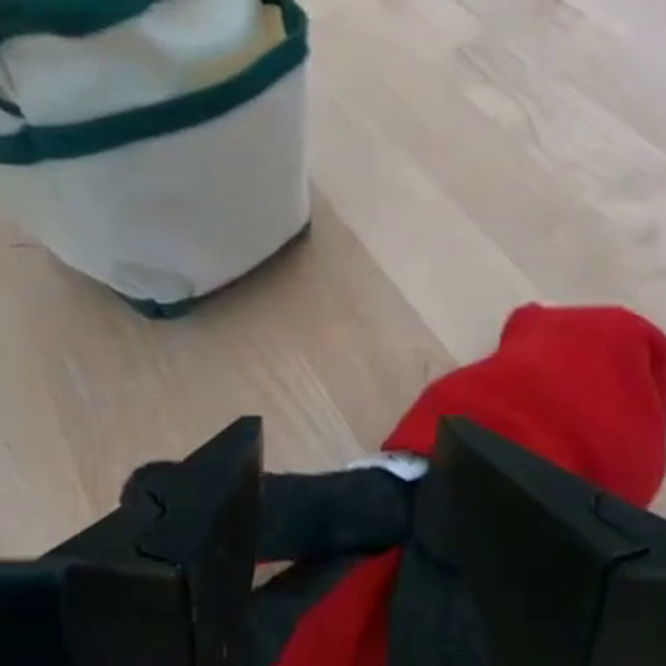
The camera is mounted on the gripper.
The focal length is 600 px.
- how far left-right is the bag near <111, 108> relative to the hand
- 5.3cm to the left.
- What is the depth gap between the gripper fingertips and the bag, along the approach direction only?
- ~5.8cm.
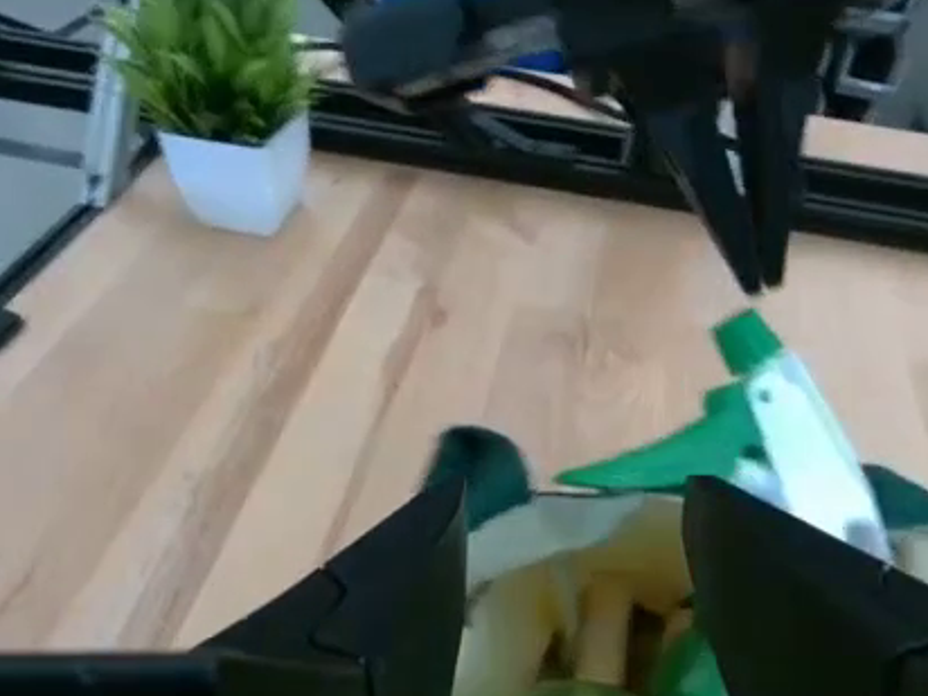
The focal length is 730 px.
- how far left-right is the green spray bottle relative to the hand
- 5.6cm to the right.
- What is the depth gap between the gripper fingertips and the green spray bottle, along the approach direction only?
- ~7.5cm.
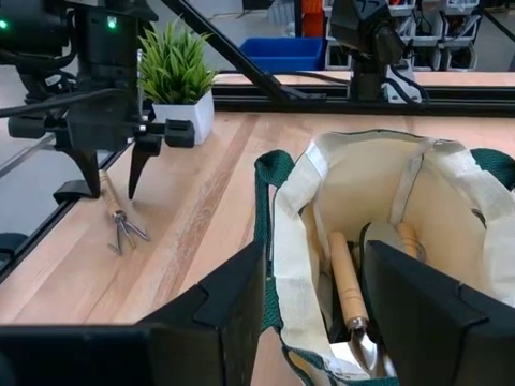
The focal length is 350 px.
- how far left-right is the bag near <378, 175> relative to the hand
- 6.6cm to the right.
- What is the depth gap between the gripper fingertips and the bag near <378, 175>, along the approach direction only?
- ~16.5cm.
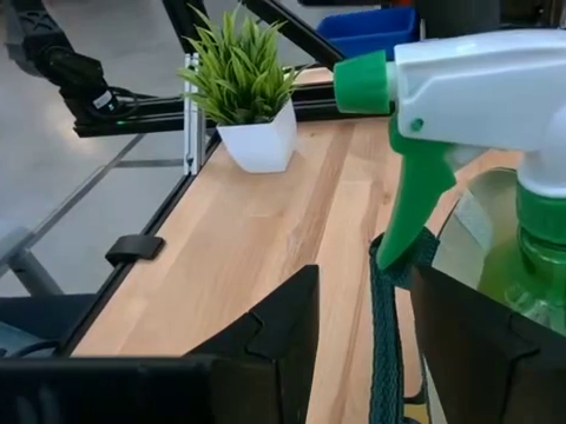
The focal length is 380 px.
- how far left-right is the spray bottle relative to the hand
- 3.2cm to the right.
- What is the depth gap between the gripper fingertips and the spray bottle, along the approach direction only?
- ~0.7cm.
